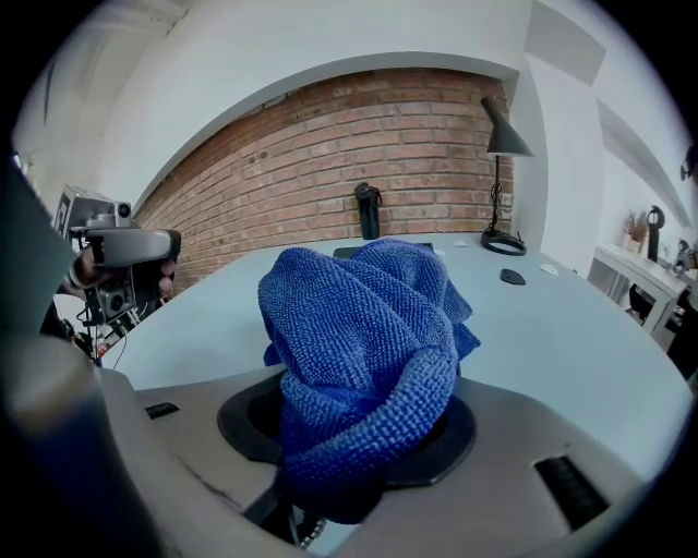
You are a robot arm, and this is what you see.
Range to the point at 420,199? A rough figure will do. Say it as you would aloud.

fifty-eight centimetres

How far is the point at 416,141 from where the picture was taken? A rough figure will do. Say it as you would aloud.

forty-eight centimetres

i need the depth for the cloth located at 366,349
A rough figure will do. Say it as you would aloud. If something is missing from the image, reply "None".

seven centimetres

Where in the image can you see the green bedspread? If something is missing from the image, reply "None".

None

